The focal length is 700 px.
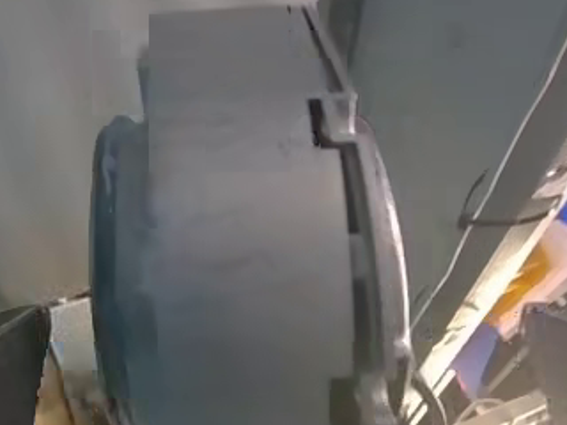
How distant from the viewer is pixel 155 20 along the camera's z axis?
109 millimetres

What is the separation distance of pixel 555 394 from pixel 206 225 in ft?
0.175

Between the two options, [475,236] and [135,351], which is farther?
[475,236]

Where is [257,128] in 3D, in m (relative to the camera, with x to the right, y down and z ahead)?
(-0.003, -0.011, 0.091)

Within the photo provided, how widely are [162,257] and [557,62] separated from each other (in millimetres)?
361

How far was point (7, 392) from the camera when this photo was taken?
0.082m

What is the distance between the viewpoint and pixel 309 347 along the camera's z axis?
0.277 ft

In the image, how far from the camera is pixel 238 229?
0.275 ft

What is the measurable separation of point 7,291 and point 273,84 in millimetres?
908

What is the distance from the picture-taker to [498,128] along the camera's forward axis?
453 mm

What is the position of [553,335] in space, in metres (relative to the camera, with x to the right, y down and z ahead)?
(0.036, 0.017, 0.098)

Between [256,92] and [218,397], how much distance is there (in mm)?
41

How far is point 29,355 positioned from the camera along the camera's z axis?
0.281 feet

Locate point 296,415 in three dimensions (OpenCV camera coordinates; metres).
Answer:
(0.002, 0.026, 0.087)

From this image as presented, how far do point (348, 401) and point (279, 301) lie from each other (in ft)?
0.054

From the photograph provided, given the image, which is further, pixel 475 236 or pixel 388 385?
pixel 475 236

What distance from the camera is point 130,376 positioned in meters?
0.088

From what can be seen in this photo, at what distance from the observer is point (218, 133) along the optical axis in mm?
91

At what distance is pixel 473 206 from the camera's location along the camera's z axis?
49.6cm

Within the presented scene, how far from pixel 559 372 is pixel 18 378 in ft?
0.234
